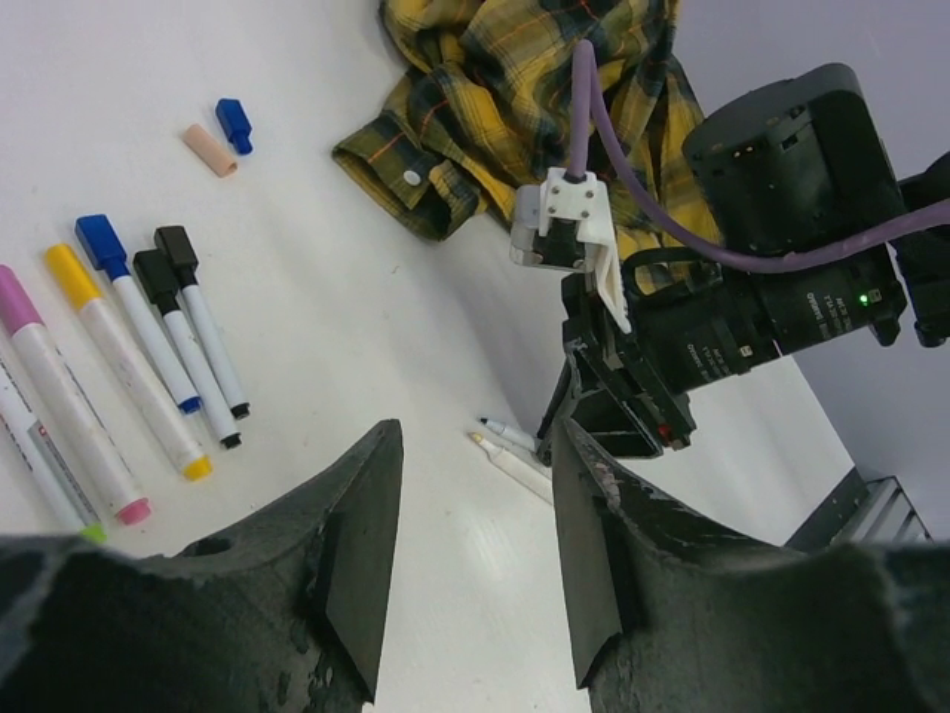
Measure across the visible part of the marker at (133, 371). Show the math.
True span ≈ 12.1 cm
Opposite edges: (54, 247), (201, 477)
Apparent span = √((201 − 54)² + (477 − 247)²) = 273 px
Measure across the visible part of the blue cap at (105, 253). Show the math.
True span ≈ 3.3 cm
Opposite edges: (85, 216), (119, 277)
Apparent span = √((119 − 85)² + (277 − 216)²) = 70 px
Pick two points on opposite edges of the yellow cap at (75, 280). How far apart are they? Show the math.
True span ≈ 2.9 cm
Opposite edges: (55, 247), (88, 301)
Apparent span = √((88 − 55)² + (301 − 247)²) = 63 px
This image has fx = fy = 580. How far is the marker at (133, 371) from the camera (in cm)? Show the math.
Distance = focal length × true span / apparent span = 580 × 12.1 / 273 = 25.7 cm
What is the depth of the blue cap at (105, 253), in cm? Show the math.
Distance = focal length × true span / apparent span = 580 × 3.3 / 70 = 27.3 cm
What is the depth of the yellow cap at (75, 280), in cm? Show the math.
Distance = focal length × true span / apparent span = 580 × 2.9 / 63 = 26.7 cm
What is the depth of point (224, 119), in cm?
34.2
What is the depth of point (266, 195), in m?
0.34
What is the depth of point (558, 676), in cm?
31.8
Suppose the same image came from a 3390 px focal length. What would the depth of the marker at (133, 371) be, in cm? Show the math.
Distance = focal length × true span / apparent span = 3390 × 12.1 / 273 = 150.3 cm
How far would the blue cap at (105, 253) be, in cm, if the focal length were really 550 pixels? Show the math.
Distance = focal length × true span / apparent span = 550 × 3.3 / 70 = 25.9 cm
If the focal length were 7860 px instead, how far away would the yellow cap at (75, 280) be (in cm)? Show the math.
Distance = focal length × true span / apparent span = 7860 × 2.9 / 63 = 361.8 cm
